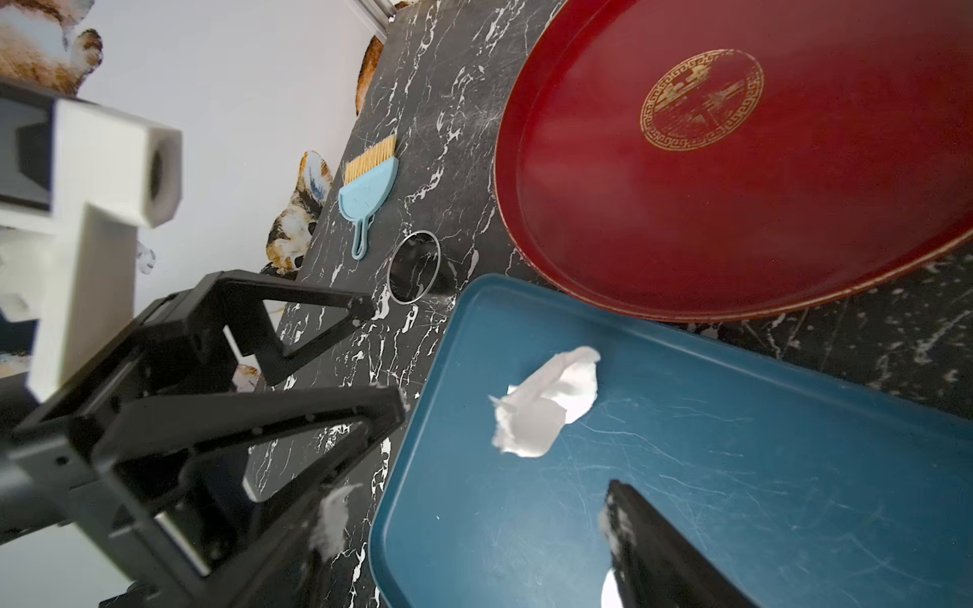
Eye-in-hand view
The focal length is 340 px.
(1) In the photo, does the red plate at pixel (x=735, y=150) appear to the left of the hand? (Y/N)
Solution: N
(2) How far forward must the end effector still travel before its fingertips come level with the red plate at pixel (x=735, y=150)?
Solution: 17.8 cm
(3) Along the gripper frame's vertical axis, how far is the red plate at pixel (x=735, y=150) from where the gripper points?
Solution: up 7.5 cm
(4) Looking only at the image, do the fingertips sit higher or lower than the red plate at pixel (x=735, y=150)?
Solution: lower
